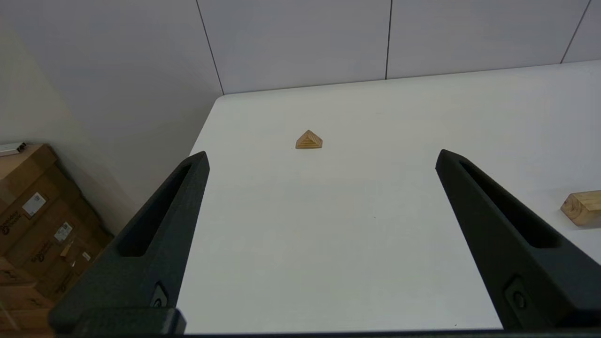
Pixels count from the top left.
Can you tell how far the point at <348, 225> is from the camera? Reply in plain English.
Somewhere near 40.4 cm.
If you stretched a string from the point at <251, 102> straight to the point at <211, 272>, how long would it be? Reply in plain English.
43.2 cm or so.
what is distance of the point at <61, 261> to the camera
Reply in plain English.
Roughly 96.7 cm.
How far does the camera sit from the point at <251, 102>? Reply in plain English.
It's about 69.4 cm away.
Estimate the camera's range to the point at <211, 272>. Reply in plain English.
Roughly 36.8 cm from the viewpoint.
is the point at <305, 310> closer than 70 cm to the camera
Yes or no?
Yes.
How far apart are the point at <191, 14> and the point at <236, 293> in real space, point to point? Reply in plain English.
That's roughly 57.5 cm.
